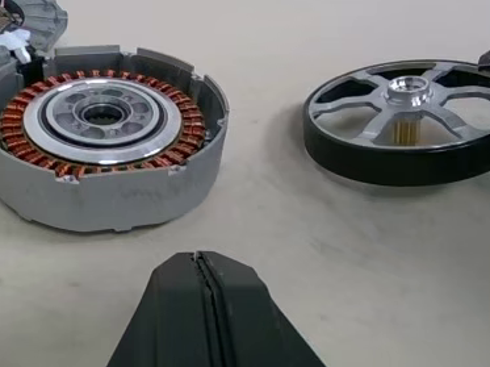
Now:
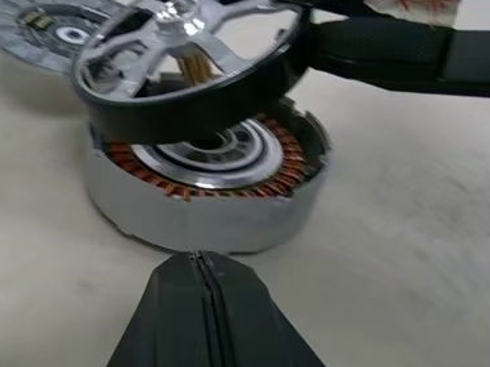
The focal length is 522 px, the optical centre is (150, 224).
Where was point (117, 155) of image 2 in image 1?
[10, 140]
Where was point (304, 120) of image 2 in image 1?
[203, 84]
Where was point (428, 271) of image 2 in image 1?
[335, 221]
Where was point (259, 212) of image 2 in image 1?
[157, 183]
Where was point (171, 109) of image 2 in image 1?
moved
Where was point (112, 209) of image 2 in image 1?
[12, 197]
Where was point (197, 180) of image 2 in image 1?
[94, 158]
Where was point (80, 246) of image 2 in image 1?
out of view
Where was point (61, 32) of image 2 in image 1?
out of view
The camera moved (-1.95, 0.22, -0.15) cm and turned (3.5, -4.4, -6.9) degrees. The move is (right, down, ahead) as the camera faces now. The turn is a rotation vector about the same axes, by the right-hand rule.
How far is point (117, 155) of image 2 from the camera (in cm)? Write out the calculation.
Same point in image 1: (10, 140)
Lens distortion: small
Corrected for the turn = (10, 140) rotated by (-3.5, 4.4, 6.9) degrees = (62, 160)
Shift in x = 62 - 117 = -55 px
Pixels from centre = 62 - 150 = -88 px
Depth = (focal length * move right - pixels from centre * move ahead) / shift = (522 * (-1.95) - (-88) * (-0.15)) / (-55) = (-1017.9 - 13.2) / (-55) = -1031.1 / (-55) = 18.7 cm
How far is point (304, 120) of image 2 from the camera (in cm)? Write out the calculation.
Same point in image 1: (203, 84)
Lens distortion: small
Corrected for the turn = (203, 84) rotated by (-3.5, 4.4, 6.9) degrees = (257, 126)
Shift in x = 257 - 304 = -47 px
Pixels from centre = 257 - 150 = 107 px
Depth = (focal length * move right - pixels from centre * move ahead) / shift = (522 * (-1.95) - 107 * (-0.15)) / (-47) = (-1017.9 - (-16.05)) / (-47) = -1001.85 / (-47) = 21.3 cm
